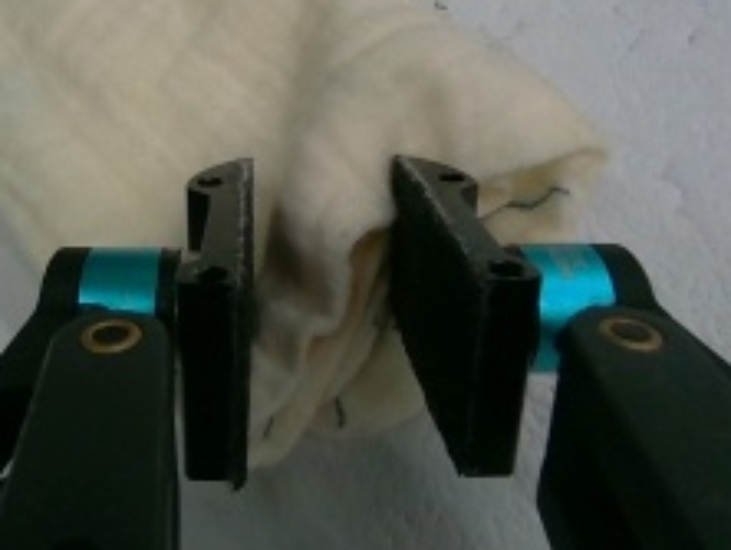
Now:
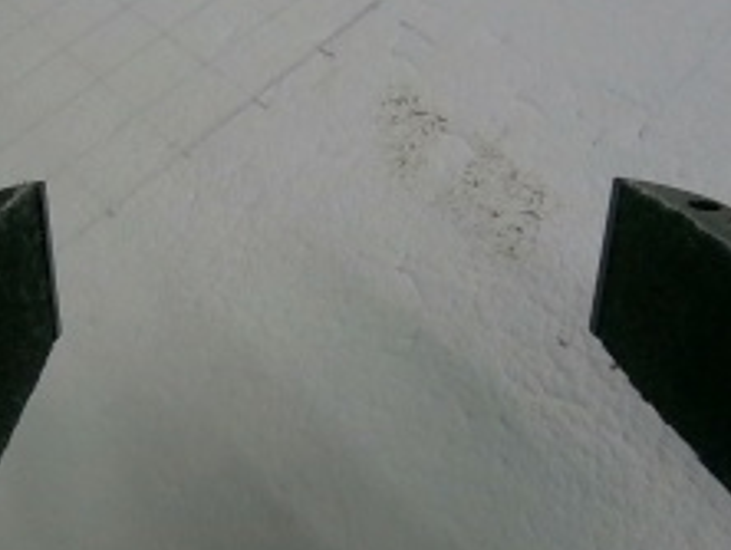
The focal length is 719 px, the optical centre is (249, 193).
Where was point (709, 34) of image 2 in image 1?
out of view
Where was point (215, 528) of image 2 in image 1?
hidden
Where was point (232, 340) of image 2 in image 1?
hidden
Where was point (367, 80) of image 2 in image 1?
out of view
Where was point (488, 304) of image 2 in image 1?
hidden
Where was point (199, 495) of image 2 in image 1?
hidden
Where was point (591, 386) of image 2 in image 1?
hidden
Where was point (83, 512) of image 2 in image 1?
out of view
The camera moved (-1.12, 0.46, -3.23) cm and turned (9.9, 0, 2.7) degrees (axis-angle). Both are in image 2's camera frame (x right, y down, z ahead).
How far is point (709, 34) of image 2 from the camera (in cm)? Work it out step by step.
In image 1: out of view, so can't triangulate
Depth by eye ≈ 17.4 cm
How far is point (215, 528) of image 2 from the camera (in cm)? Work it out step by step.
In image 1: hidden, so can't triangulate
Depth by eye ≈ 12.7 cm
